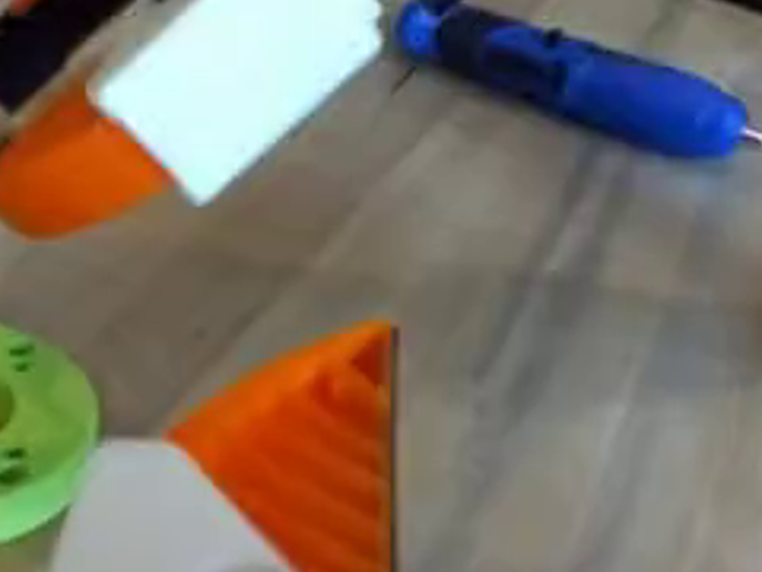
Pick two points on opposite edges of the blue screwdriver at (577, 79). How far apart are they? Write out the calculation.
Real size ≈ 4.6 cm
Edge pixels: (565, 119), (590, 43)
Size in the image = √((590 - 565)² + (119 - 43)²) = 80 px
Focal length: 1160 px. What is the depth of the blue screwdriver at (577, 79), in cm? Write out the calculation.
Distance = focal length · real size / size in the image = 1160 · 4.6 / 80 = 66.7 cm
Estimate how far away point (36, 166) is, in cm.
28.8
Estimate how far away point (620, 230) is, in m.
0.608
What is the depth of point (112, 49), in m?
0.278
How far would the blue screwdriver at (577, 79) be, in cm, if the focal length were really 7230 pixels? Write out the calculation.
Distance = focal length · real size / size in the image = 7230 · 4.6 / 80 = 415.7 cm
